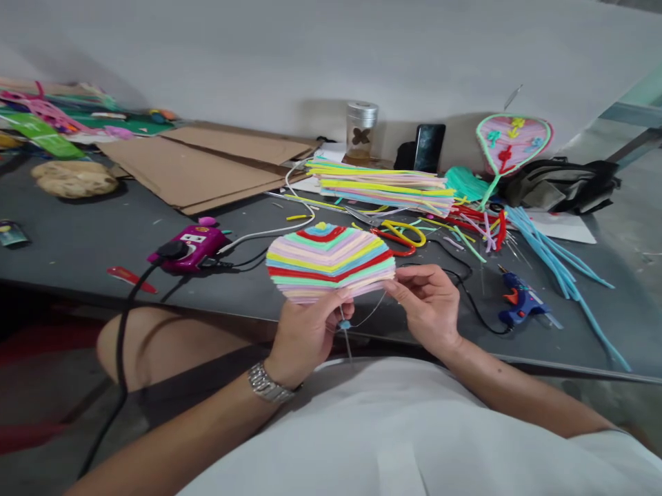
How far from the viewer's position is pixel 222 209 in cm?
50.8

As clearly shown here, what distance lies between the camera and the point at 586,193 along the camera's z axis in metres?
0.429

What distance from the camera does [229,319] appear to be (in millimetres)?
427

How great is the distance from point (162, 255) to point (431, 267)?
0.379 metres

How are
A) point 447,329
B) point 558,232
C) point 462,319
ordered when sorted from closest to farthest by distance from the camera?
point 447,329, point 462,319, point 558,232

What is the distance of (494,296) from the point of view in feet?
1.138

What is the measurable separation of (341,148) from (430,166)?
252 mm

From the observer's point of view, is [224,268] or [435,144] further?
[435,144]

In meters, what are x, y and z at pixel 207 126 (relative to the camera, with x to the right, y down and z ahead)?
(-0.333, -0.451, 0.709)

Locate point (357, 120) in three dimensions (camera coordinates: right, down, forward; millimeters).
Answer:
(63, -379, 500)

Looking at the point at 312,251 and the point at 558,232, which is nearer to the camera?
the point at 312,251

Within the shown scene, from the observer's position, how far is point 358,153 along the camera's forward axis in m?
0.585

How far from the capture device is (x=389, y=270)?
0.253 meters

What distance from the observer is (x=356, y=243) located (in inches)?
9.81

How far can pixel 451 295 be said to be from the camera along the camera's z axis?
0.232 meters

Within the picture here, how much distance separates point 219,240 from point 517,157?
64.3 centimetres

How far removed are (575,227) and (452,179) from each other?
1.154 feet

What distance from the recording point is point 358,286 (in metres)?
0.261

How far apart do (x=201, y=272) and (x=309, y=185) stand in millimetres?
322

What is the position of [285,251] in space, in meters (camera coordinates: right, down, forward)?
(-0.047, 0.006, 0.265)

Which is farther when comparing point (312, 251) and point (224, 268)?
point (224, 268)

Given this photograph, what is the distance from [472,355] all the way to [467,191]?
1.604 ft

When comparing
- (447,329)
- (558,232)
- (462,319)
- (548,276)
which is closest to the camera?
(447,329)
